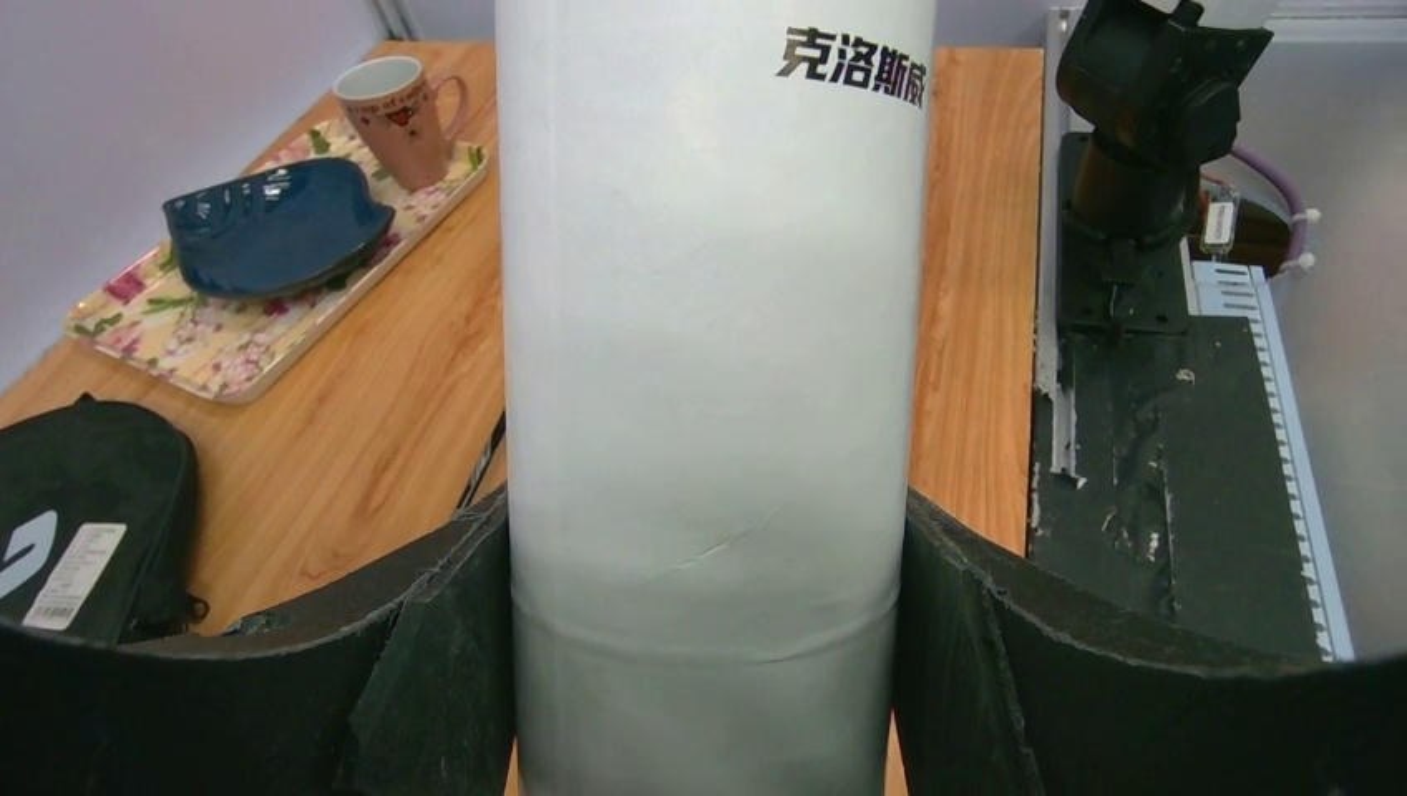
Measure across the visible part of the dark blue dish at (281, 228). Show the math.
Physical size ~ 15.4 cm
Opposite edges: (178, 260), (379, 203)
Apparent size = sqrt((379 - 178)**2 + (260 - 203)**2) = 209 px
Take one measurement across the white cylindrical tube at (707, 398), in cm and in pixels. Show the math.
Physical size ~ 5.5 cm
Opposite edges: (508, 398), (910, 398)
Apparent size = 910 - 508 = 402 px
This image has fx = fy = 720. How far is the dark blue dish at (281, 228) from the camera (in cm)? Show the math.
Depth = focal length * physical size / apparent size = 720 * 15.4 / 209 = 53.1 cm
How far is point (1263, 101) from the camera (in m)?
0.536
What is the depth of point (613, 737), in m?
0.094
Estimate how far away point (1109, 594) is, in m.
0.329
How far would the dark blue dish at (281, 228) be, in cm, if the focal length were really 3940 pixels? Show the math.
Depth = focal length * physical size / apparent size = 3940 * 15.4 / 209 = 290.3 cm
